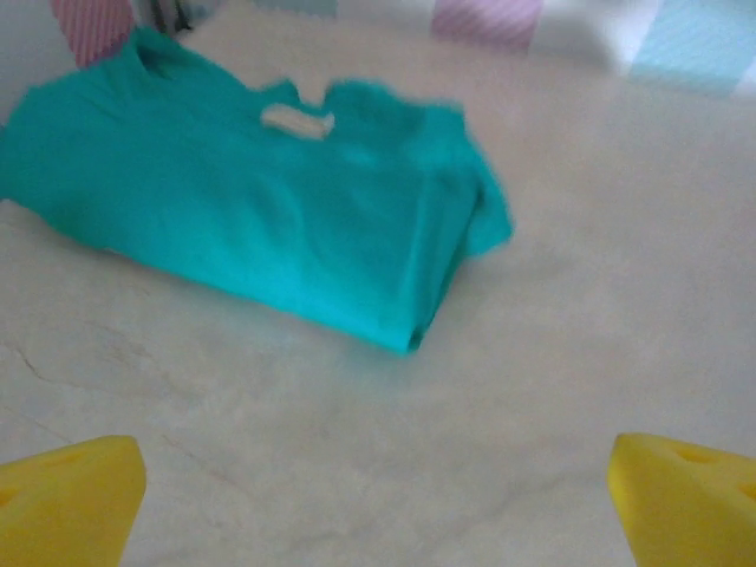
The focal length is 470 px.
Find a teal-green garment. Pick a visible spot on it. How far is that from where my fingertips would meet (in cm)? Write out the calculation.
Where the fingertips would meet: pixel (375, 460), depth: about 9.3 cm
Teal-green garment: pixel (260, 225), depth: about 20.0 cm
Ahead = object depth - fingertip depth = 20.0 - 9.3 = 10.7 cm
Right of the fingertips: about -4.9 cm
Down from the fingertips: about -6.1 cm
Straight-line distance = sqrt(ahead^2 + right^2 + down^2) = sqrt(10.7^2 + (-4.9)^2 + (-6.1)^2) = 13.3 cm
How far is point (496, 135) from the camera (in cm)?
32.7
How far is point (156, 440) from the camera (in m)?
0.188
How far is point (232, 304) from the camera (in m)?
0.230
